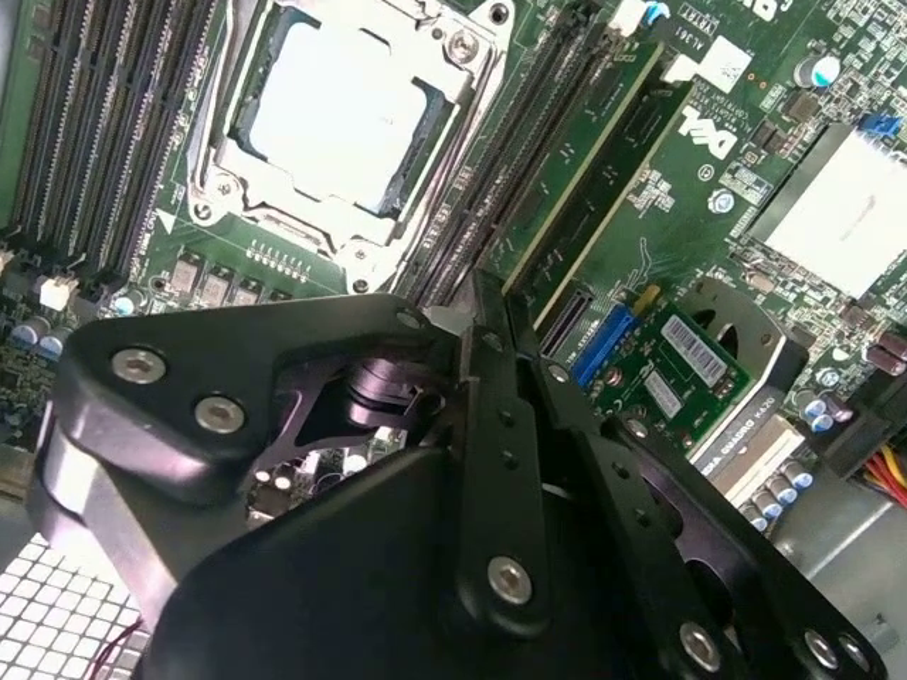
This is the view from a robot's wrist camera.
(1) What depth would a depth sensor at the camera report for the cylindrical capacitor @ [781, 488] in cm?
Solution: I'd estimate 23.4 centimetres.
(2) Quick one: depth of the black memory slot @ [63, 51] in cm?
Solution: 15.9 centimetres or so.
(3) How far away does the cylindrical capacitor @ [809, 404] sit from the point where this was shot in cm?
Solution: The camera is 21.4 centimetres from the cylindrical capacitor @ [809, 404].
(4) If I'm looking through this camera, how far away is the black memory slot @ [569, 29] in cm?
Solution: Depth: 15.8 centimetres.
